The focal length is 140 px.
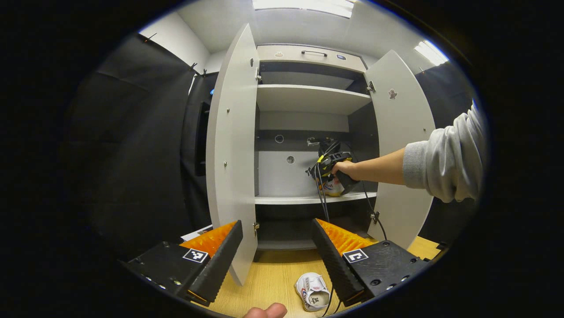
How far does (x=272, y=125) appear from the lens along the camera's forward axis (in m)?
0.674

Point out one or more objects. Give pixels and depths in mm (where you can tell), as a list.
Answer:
- shoe cabinet (308, 100): 528 mm
- wooden counter (269, 282)

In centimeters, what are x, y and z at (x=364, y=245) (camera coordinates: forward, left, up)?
(7.4, -6.4, -7.4)

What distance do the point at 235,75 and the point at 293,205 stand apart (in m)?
0.673

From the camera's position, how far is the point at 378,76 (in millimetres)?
341

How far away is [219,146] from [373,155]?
1.787 feet

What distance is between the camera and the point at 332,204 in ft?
2.342

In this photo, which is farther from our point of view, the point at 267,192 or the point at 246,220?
the point at 267,192

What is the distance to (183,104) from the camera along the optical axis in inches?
27.40

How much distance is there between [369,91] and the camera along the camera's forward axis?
1.428 ft

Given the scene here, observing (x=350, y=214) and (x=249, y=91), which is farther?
(x=350, y=214)

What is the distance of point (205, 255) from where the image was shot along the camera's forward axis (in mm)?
63

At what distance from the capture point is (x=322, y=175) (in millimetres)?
444

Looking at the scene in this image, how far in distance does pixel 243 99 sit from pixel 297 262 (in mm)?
680

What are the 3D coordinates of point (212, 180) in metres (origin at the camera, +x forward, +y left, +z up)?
(0.165, 0.088, -0.030)

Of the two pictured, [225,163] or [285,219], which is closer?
[225,163]

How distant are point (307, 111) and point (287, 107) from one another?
0.394 feet

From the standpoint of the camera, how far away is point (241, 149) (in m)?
0.292
